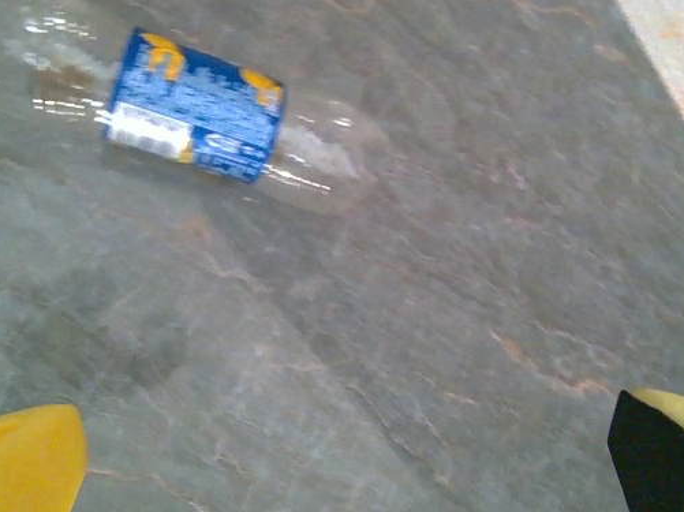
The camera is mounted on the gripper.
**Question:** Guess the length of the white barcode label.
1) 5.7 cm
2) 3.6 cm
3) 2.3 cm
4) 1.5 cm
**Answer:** 2)

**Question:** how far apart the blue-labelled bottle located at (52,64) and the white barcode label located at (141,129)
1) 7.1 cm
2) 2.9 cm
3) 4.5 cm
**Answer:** 3)

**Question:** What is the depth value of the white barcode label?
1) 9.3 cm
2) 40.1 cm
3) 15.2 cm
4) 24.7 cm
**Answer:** 4)

